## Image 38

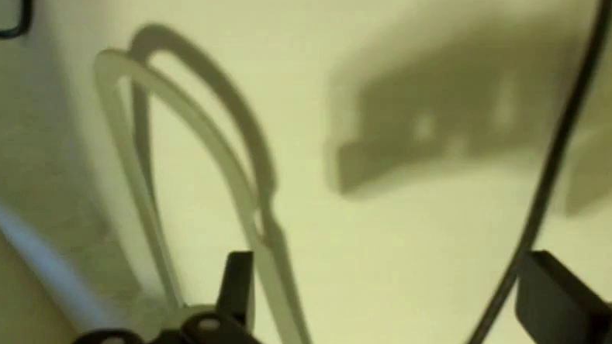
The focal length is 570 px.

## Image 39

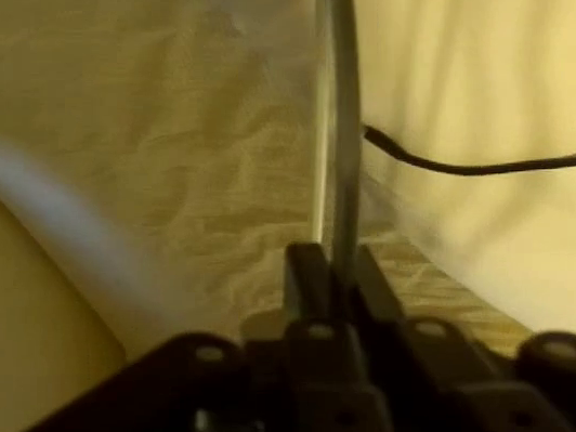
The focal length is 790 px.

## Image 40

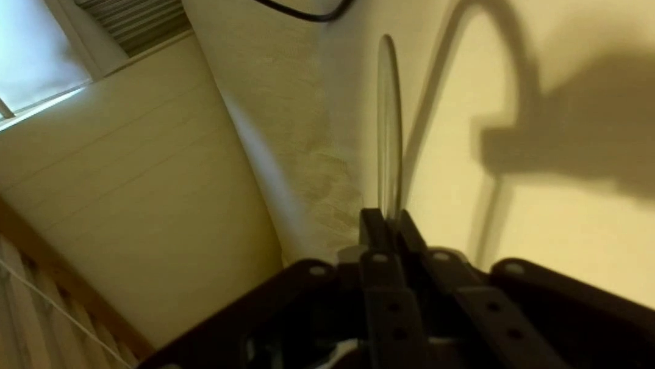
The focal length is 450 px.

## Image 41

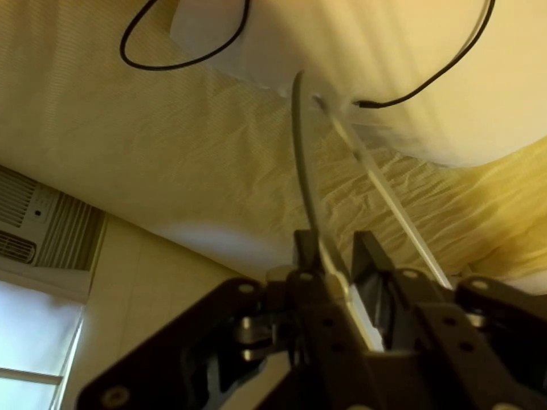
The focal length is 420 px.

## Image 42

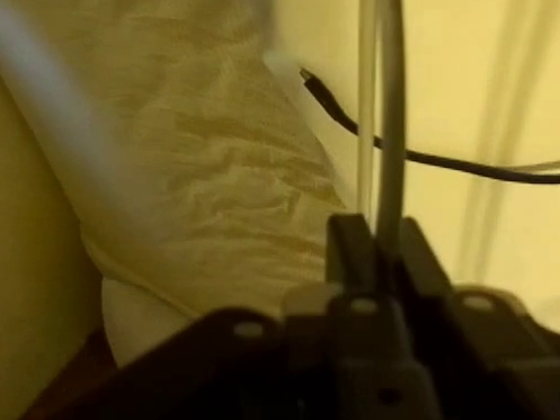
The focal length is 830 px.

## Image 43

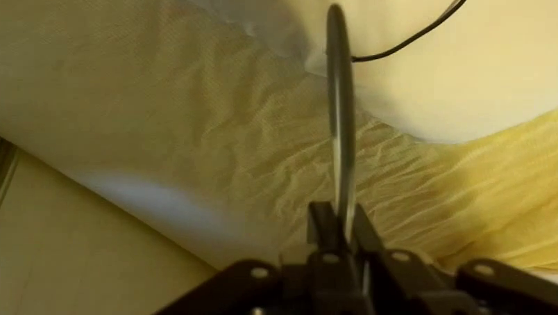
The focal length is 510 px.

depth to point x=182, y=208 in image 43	1.468m
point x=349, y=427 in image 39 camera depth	0.098m
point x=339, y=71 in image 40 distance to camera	0.301m
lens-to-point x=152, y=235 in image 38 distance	0.280m
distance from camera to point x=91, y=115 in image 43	1.091m
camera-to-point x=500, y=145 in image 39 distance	0.449m
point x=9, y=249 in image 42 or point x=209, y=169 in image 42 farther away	point x=9, y=249 in image 42
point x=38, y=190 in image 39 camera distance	1.300m
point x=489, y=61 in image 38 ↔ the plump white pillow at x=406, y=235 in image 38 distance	0.066m
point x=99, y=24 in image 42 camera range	1.045m
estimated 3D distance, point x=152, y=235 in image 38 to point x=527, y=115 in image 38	0.182m
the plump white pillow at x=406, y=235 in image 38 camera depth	0.207m
